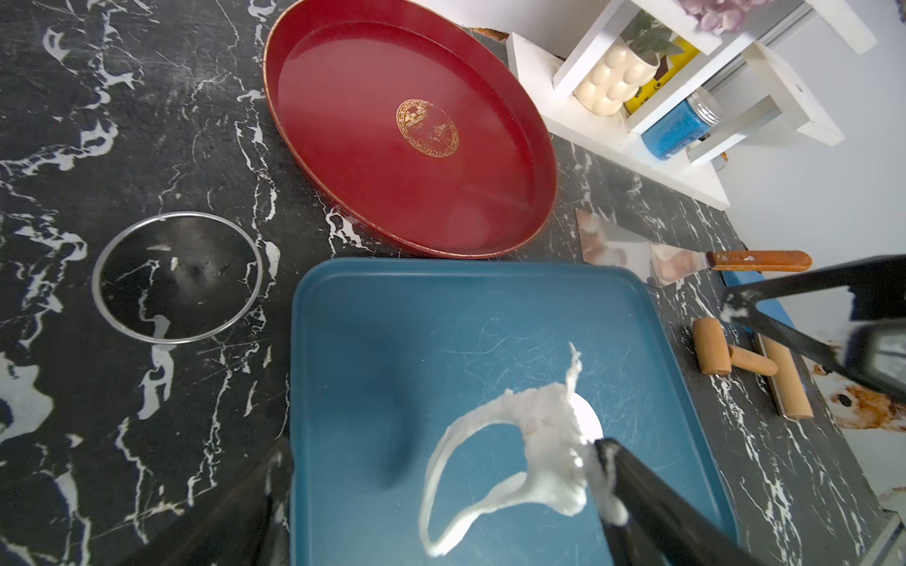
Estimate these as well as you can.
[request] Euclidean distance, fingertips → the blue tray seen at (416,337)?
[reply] approx. 149 mm
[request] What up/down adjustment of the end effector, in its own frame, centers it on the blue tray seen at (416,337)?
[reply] 60 mm down
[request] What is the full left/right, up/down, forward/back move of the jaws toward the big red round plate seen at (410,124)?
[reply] 33 mm to the left; 71 mm up; 293 mm forward
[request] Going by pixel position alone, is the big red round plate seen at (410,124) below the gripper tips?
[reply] no
